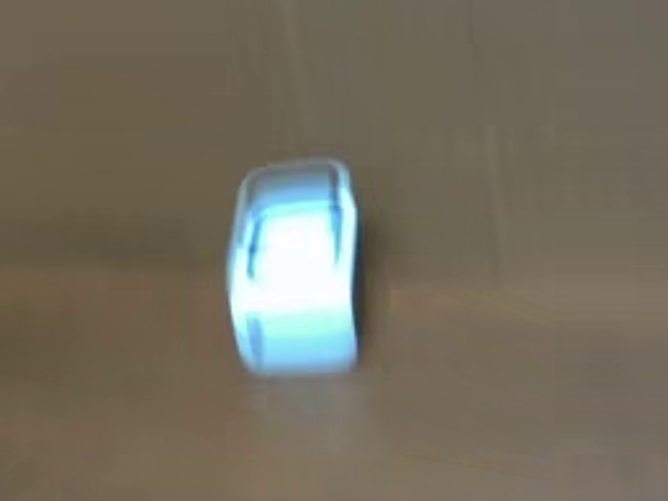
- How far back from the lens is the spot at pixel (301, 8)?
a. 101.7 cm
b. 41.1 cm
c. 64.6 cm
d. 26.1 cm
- c.
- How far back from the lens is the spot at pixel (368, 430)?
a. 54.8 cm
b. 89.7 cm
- a.
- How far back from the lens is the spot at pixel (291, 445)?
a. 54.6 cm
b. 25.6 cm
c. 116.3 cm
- a.
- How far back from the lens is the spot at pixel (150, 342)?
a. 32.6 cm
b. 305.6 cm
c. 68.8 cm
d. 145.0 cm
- c.
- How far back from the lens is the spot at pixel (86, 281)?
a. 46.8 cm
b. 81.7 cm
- b.
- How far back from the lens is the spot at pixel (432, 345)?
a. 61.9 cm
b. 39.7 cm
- a.
